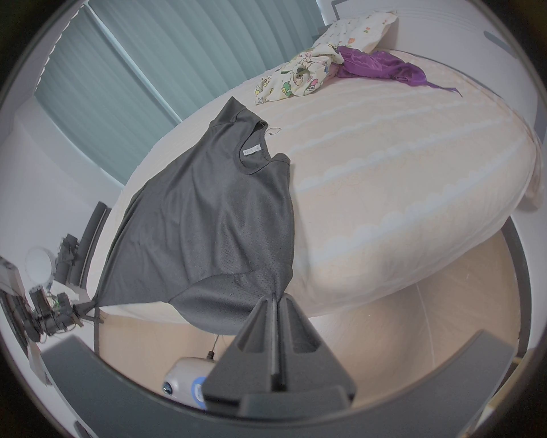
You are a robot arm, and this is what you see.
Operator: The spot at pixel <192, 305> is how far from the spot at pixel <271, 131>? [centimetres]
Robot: 30.7 centimetres
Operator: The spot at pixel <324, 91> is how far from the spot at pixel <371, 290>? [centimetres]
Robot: 42.1 centimetres
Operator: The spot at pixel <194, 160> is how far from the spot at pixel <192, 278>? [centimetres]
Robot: 27.3 centimetres
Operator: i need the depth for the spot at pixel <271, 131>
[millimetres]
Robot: 258 millimetres
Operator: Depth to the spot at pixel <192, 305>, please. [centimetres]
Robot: 15.0 centimetres
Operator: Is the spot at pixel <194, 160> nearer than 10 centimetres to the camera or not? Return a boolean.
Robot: false
